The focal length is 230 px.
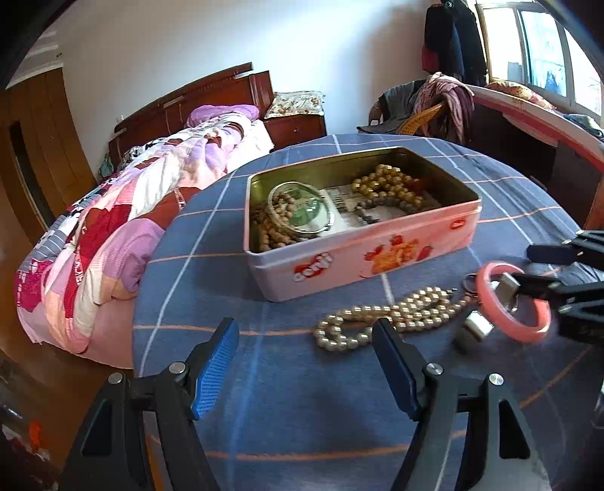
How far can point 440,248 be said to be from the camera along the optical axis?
166 mm

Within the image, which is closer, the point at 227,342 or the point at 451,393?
the point at 451,393

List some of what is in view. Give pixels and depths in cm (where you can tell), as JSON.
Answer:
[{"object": "pink tin", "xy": [362, 241], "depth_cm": 14.8}, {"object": "pearl necklace", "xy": [396, 313]}, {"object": "patchwork quilt", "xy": [113, 234], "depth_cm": 40.9}]

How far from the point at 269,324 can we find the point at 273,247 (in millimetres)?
65

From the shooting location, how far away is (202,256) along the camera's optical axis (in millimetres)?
216

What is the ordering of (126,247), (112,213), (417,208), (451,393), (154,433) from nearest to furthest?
(451,393) → (154,433) → (417,208) → (126,247) → (112,213)

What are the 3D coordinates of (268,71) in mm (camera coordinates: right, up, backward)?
(-327, 1692, -1562)

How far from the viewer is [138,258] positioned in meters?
0.388

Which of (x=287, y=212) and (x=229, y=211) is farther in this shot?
(x=229, y=211)

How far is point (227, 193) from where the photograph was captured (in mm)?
309

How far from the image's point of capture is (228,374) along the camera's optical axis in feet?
0.408

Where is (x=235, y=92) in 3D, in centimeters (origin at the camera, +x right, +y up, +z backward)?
(-62.3, 151.7, -163.5)

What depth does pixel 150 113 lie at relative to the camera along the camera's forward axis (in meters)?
1.659

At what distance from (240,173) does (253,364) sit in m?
0.307

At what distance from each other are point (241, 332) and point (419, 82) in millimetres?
1578

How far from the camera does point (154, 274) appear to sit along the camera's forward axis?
20.5 cm

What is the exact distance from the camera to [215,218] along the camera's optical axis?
26.6cm

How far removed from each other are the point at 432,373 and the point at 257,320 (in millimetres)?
121
